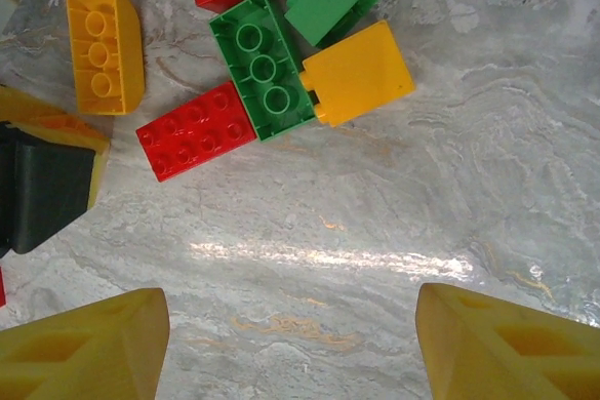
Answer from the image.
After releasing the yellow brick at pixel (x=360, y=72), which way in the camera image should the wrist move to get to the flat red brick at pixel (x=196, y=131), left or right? Left
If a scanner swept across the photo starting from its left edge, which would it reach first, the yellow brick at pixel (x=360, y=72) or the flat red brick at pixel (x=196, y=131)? The flat red brick
